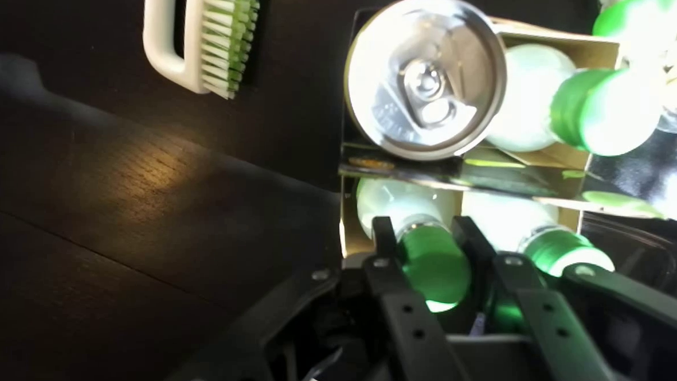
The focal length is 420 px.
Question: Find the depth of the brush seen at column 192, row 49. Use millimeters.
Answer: 253mm.

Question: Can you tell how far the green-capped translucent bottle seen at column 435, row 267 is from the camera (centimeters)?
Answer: 13.9cm.

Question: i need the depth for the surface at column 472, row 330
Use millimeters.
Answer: 330mm.

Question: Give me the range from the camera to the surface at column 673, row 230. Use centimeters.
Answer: 30.5cm.

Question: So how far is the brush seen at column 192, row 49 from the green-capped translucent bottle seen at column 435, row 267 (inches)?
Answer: 7.8in.

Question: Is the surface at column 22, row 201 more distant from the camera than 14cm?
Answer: Yep.

